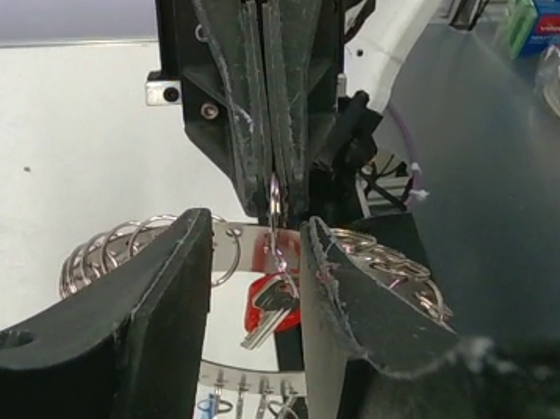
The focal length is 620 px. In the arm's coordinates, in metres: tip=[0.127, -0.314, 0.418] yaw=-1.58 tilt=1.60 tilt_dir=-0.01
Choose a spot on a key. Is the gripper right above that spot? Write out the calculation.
Key: at (274, 300)
Where the gripper would land: below the image
Gap right in the image: about 0.009 m
Gap up in the image: about 0.006 m
Image right, in the arm's axes = (cos(yaw), sin(yaw)) = (cos(-1.58), sin(-1.58)) = (-0.009, -1.000)
Image up, in the arm's axes = (-sin(yaw), cos(yaw)) = (1.000, -0.009)
Move = gap right * image right + gap up * image up = 0.009 * (-0.009, -1.000) + 0.006 * (1.000, -0.009) = (0.006, -0.009) m
Target = tip + move = (0.127, -0.314) + (0.006, -0.009) = (0.133, -0.323) m
Distance to move = sqrt(0.006^2 + (-0.009)^2) = 0.011 m
Lined up (within 0.02 m)? 0.011 < 0.02, so yes
